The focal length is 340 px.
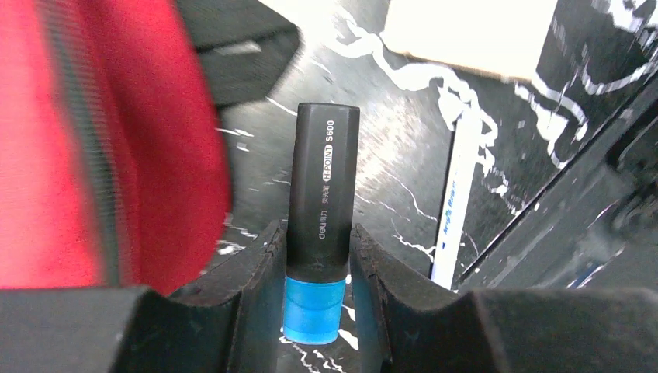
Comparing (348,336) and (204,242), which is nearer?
(348,336)

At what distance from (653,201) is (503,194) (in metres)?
0.093

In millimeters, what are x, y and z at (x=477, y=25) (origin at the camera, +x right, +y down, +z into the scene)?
(76, -81, 163)

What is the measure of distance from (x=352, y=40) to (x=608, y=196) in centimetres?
18.8

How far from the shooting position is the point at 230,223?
19.6 cm

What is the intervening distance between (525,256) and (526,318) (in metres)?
0.218

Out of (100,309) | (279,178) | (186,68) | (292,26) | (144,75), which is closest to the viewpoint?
(100,309)

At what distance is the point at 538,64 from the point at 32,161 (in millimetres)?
229

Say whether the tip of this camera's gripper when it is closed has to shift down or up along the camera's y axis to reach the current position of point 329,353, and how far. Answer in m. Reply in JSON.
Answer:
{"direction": "down", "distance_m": 0.090}

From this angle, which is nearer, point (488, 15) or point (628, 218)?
point (488, 15)

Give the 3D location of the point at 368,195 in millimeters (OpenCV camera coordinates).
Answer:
(27, 3, 198)

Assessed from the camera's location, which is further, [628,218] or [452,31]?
[628,218]

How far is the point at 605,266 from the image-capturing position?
0.217m

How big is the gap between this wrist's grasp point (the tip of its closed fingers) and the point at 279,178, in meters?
0.054

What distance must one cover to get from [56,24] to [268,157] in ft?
0.386

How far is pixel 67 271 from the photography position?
96 millimetres

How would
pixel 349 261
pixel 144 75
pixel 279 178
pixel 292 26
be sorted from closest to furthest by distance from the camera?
pixel 349 261 → pixel 144 75 → pixel 292 26 → pixel 279 178

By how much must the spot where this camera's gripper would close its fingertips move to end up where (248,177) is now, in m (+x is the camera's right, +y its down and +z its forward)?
(-0.040, -0.025, 0.042)

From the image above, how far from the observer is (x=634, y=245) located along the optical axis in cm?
21.4

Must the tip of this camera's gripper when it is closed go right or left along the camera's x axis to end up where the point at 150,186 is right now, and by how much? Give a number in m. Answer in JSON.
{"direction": "left", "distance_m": 0.061}

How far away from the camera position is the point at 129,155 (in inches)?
4.30

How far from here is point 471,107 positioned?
0.190m

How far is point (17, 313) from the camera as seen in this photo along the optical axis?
0.032 metres

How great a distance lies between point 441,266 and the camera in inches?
8.07

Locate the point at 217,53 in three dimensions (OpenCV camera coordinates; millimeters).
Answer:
(-53, -68, 167)

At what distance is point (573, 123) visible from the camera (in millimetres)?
195

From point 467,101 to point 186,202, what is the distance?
6.21 inches
